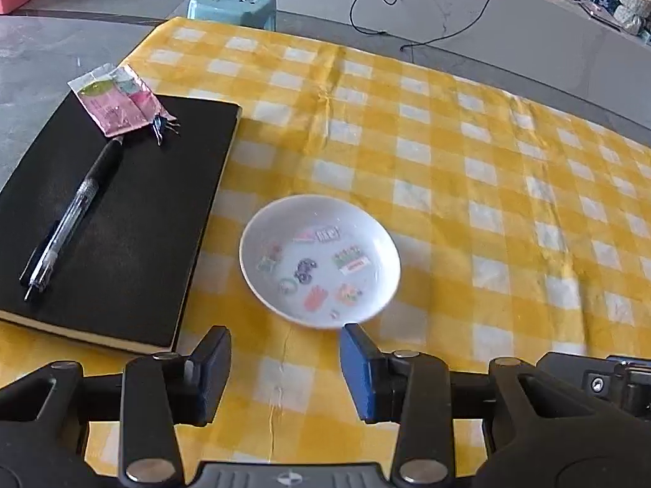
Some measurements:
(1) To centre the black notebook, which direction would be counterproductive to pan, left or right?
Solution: right
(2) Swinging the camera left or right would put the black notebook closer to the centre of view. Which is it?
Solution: left
